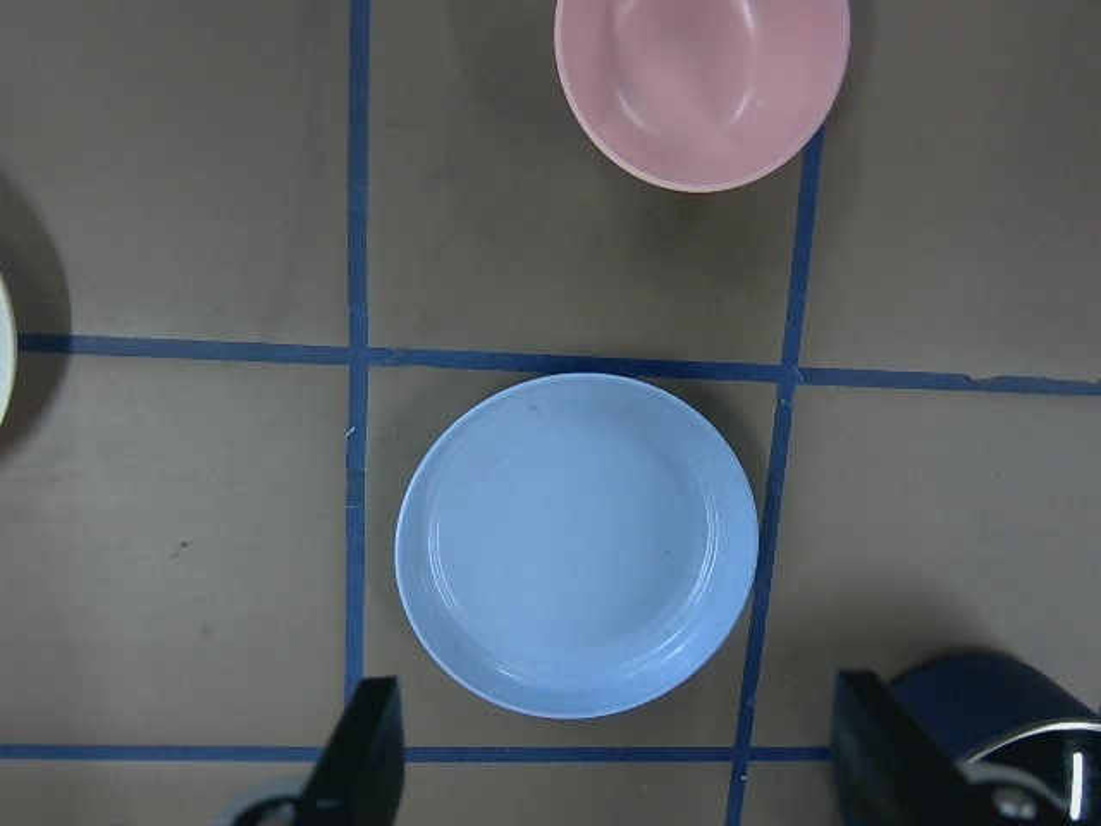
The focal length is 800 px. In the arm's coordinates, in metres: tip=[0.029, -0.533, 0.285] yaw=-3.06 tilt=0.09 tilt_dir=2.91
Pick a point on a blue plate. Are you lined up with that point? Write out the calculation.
Blue plate: at (575, 558)
Spot straight below the gripper: (534, 446)
Error right in the image ≈ 0.023 m
Error up in the image ≈ -0.067 m
Image right, in the arm's axes = (cos(yaw), sin(yaw)) = (cos(-3.06), sin(-3.06)) = (-0.997, -0.082)
Image up, in the arm's axes = (-sin(yaw), cos(yaw)) = (0.082, -0.997)
Move = error right × image right + error up × image up = 0.023 × (-0.997, -0.082) + (-0.067) × (0.082, -0.997) = (-0.028, 0.065) m
Goal = tip + move = (0.029, -0.533) + (-0.028, 0.065) = (0.001, -0.468) m
Length of the move = √((-0.028)² + 0.065²) = 0.071 m
Lined up (within 0.02 m)? 0.071 ≥ 0.02, so no
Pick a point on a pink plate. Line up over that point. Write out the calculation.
Pink plate: at (701, 93)
Spot straight below the gripper: (534, 446)
Error right in the image ≈ 0.089 m
Error up in the image ≈ 0.183 m
Image right, in the arm's axes = (cos(yaw), sin(yaw)) = (cos(-3.06), sin(-3.06)) = (-0.997, -0.082)
Image up, in the arm's axes = (-sin(yaw), cos(yaw)) = (0.082, -0.997)
Move = error right × image right + error up × image up = 0.089 × (-0.997, -0.082) + 0.183 × (0.082, -0.997) = (-0.074, -0.190) m
Goal = tip + move = (0.029, -0.533) + (-0.074, -0.190) = (-0.045, -0.723) m
Length of the move = √((-0.074)² + (-0.190)²) = 0.204 m
Lined up before the move (within 0.02 m)? 0.204 ≥ 0.02, so no
